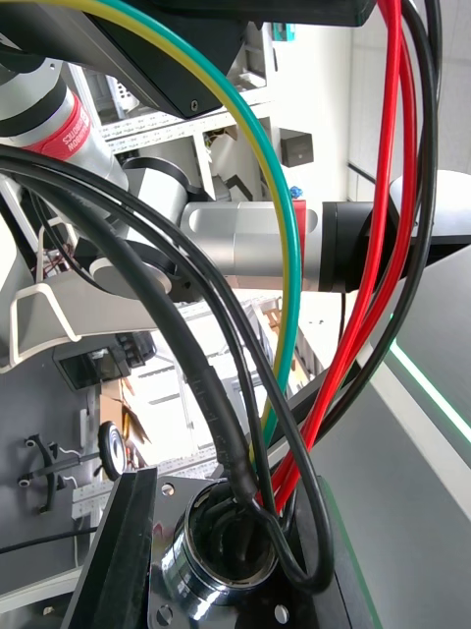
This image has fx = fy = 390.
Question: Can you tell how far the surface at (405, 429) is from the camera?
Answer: 18.3 centimetres.

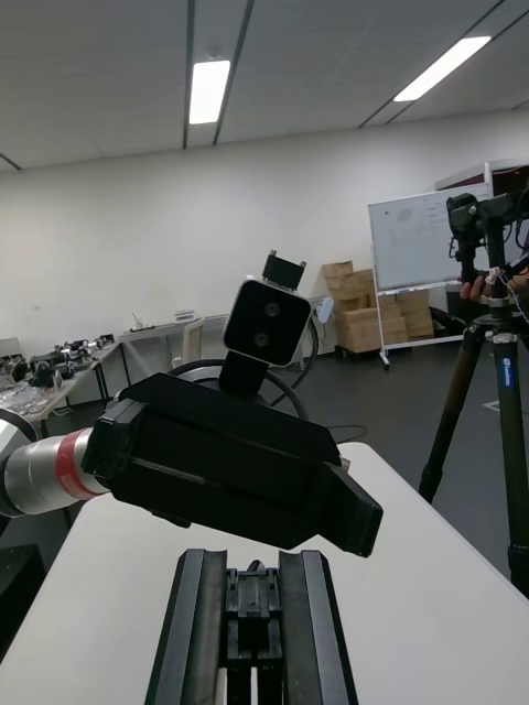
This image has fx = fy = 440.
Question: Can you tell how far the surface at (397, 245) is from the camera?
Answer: 453.8 centimetres.

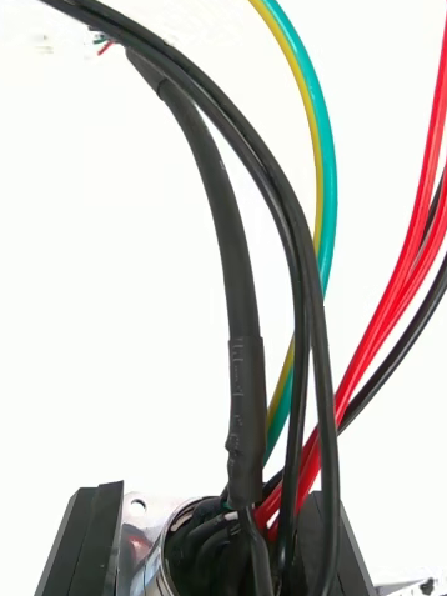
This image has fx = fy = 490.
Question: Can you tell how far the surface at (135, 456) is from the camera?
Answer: 29.3 centimetres.

